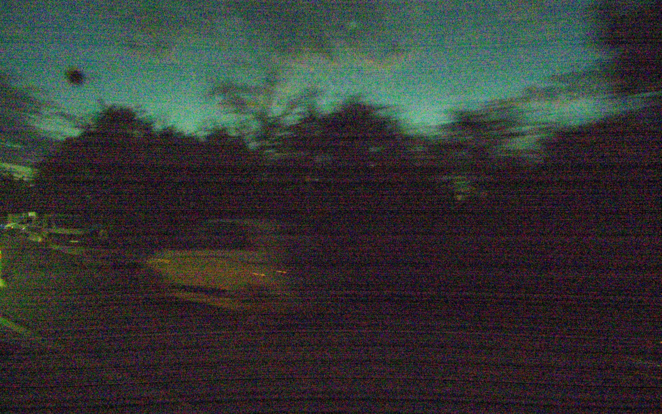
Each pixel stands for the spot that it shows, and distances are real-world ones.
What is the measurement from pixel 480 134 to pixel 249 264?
20.5 ft

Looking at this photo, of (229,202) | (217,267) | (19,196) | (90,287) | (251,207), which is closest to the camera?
(217,267)

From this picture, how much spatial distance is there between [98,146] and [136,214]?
11.8 ft

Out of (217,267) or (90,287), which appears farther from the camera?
(90,287)

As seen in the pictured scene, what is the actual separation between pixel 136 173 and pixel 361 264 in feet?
30.4

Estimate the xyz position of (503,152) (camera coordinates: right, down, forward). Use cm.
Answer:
(322, -109, 634)

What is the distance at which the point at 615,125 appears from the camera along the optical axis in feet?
20.8

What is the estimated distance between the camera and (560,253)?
22.0 ft

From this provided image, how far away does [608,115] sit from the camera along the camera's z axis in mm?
7081

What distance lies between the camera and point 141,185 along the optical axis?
1374 centimetres

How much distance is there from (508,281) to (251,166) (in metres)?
7.72

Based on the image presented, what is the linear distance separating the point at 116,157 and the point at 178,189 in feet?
12.8

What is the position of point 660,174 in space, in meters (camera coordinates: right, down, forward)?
(4.86, -0.55, 5.00)

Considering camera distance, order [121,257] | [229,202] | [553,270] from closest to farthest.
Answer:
[553,270] < [121,257] < [229,202]

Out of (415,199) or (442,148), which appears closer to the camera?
(415,199)

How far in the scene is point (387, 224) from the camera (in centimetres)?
887

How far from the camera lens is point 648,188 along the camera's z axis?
5.39 metres

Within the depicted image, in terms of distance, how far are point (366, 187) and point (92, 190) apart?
2108 centimetres

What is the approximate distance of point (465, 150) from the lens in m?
8.66

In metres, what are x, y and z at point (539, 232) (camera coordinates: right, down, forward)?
(4.19, 0.38, 6.82)

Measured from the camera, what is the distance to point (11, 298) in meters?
6.49

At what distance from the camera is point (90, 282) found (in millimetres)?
8308
